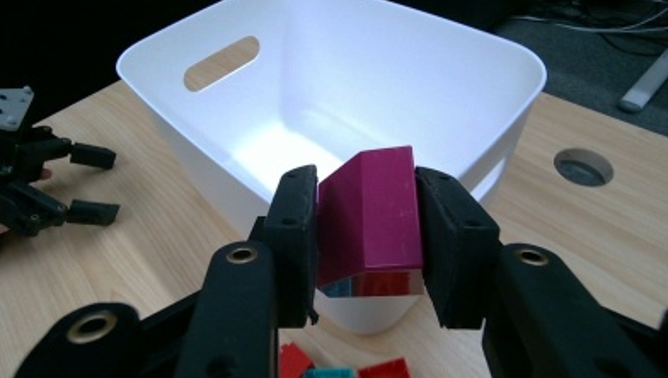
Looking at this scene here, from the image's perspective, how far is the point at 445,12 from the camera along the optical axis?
4.843ft

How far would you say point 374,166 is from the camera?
0.306 ft

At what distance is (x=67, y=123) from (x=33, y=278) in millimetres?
237

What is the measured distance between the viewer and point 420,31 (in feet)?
0.89

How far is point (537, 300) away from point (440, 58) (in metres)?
0.25

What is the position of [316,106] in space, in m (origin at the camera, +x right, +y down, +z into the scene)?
(-0.020, -0.093, 0.416)

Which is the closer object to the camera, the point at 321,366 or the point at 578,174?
the point at 321,366

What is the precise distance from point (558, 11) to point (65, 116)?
198.2cm

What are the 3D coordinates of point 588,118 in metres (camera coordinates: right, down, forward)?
(0.267, -0.074, 0.384)

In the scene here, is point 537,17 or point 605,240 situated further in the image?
point 537,17

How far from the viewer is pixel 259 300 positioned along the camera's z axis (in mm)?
58

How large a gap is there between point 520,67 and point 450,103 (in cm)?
6.8

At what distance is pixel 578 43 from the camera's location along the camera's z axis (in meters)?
1.54

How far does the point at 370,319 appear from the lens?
0.23 meters

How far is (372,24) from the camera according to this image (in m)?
0.30

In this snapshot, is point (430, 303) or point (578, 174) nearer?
point (430, 303)

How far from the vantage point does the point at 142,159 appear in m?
0.42

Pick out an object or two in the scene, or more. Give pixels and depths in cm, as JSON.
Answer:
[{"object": "white bin", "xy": [350, 91], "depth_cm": 37.2}, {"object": "magenta block", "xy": [372, 213], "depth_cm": 8.8}]
